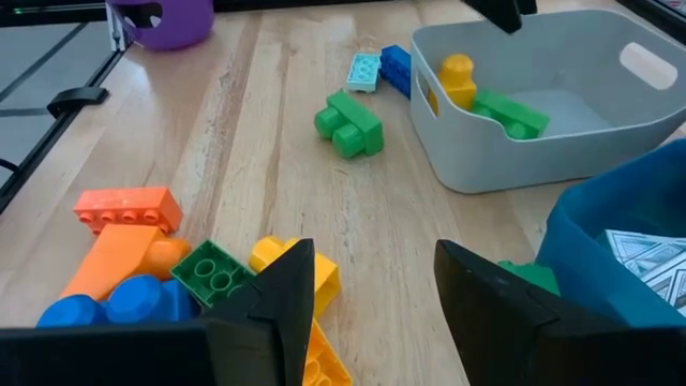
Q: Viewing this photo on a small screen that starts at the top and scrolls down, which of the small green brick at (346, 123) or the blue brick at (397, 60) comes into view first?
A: The blue brick.
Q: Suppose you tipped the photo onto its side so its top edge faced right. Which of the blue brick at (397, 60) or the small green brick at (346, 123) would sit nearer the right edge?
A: The blue brick.
